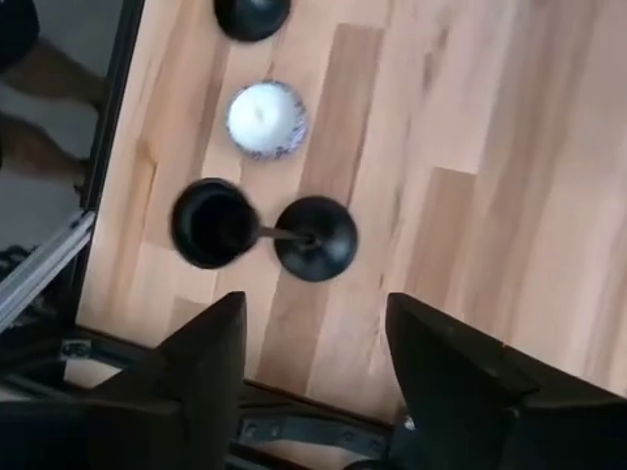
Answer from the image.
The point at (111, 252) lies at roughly 38 cm from the camera.
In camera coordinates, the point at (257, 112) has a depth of 33 cm.
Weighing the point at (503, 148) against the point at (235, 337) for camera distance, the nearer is the point at (235, 337).
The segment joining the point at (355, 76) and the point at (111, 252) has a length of 27 cm.
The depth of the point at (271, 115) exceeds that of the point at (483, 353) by 25 cm.
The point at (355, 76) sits 35 cm from the camera.
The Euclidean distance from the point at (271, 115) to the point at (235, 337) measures 27 cm.
